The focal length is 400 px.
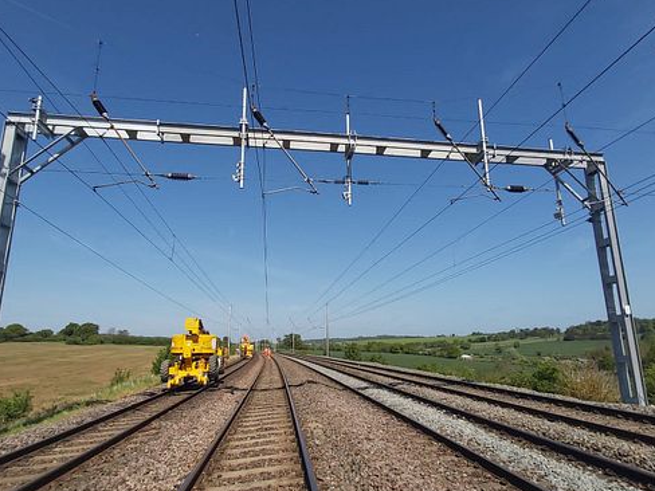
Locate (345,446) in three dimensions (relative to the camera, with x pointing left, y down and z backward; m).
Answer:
(-0.36, 4.08, -7.92)

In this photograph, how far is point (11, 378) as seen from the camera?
118 feet

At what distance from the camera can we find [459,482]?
229 inches

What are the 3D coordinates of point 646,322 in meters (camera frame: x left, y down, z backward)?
(-57.57, 14.18, -72.23)

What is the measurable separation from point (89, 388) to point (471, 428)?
92.2ft

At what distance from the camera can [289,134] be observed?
12.8 meters

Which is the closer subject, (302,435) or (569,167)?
(302,435)

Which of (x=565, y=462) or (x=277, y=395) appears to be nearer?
(x=565, y=462)

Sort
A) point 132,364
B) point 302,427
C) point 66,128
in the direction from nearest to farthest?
point 302,427, point 66,128, point 132,364

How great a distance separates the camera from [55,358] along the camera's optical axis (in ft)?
195

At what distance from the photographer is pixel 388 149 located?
13.2m

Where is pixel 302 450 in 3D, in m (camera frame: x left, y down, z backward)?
(0.46, 3.73, -7.08)

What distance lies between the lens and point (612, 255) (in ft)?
45.2

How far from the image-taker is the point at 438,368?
108ft

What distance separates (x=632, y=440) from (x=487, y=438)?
2822 mm

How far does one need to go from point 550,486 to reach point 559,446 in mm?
1958

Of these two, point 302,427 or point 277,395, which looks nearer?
point 302,427

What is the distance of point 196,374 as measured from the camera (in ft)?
62.6

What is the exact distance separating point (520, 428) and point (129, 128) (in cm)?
1328

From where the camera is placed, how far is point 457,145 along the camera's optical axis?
12.7m

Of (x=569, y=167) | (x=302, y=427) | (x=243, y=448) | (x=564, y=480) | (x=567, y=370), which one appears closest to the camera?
(x=564, y=480)

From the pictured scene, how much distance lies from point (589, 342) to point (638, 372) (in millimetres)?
64494

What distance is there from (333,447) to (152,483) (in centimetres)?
340
